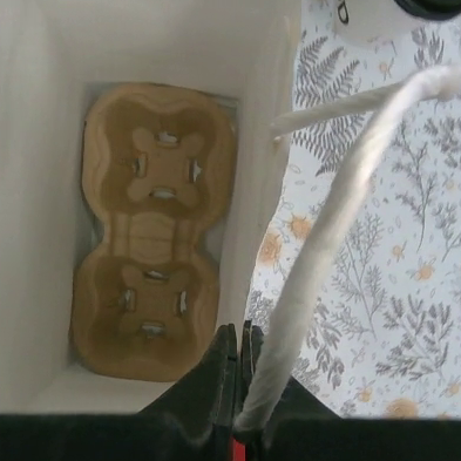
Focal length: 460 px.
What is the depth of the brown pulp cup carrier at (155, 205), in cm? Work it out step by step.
Physical size: about 18.7 cm
Edges: (143, 379), (164, 86)
Size in pixels = sqrt((164 - 143)^2 + (379 - 86)^2) = 294 px
Depth = focal length * physical size / size in pixels = 460 * 18.7 / 294 = 29.3 cm
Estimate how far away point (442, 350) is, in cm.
49.5
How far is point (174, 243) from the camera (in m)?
0.295
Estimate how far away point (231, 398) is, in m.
0.089
